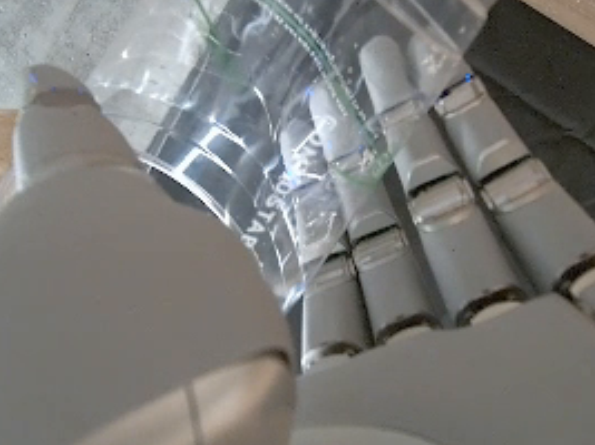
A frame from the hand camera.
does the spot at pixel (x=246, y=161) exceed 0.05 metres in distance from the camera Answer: Yes
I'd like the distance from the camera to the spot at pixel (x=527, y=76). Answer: 0.566 metres
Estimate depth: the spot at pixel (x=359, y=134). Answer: 0.113 metres
